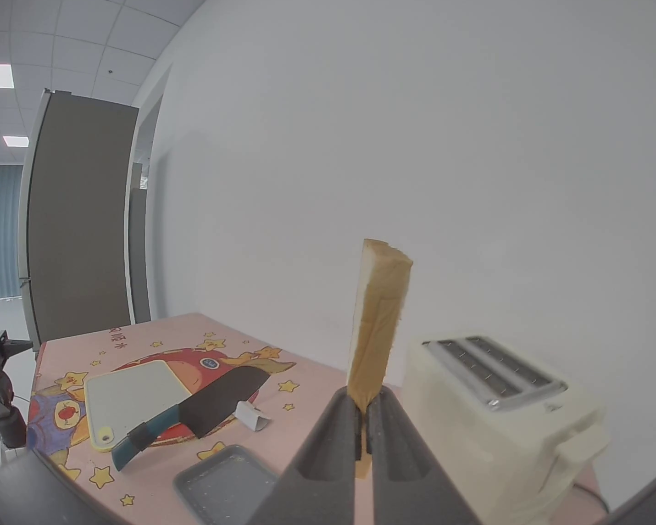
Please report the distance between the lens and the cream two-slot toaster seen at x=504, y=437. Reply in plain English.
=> The cream two-slot toaster seen at x=504, y=437 is at a depth of 105 mm.
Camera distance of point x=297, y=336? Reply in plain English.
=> Seen from the camera, point x=297, y=336 lies at a depth of 582 mm.
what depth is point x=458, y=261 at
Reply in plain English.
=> The distance from the camera to point x=458, y=261 comes out to 350 mm.
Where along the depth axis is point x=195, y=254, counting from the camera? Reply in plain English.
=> The distance from the camera to point x=195, y=254 is 909 mm.
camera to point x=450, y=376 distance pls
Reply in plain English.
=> The estimated depth of point x=450, y=376 from the camera is 189 mm.
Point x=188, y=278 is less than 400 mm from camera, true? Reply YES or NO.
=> NO
